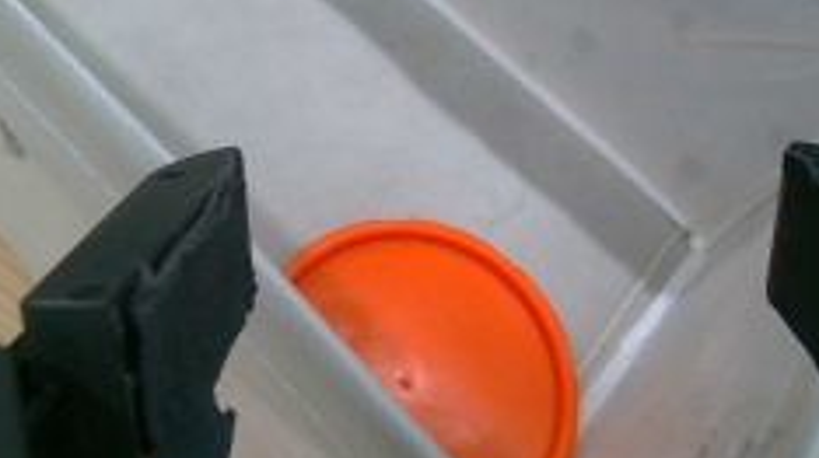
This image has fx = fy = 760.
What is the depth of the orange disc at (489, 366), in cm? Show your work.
Actual size ≈ 12.8 cm
Endpoints: (360, 225), (572, 457)
Size in pixels = √((572 - 360)² + (457 - 225)²) = 314 px
Depth = focal length · actual size / size in pixels = 760 · 12.8 / 314 = 31.0 cm
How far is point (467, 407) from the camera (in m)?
0.305
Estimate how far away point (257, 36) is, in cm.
42.3
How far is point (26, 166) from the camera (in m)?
0.201
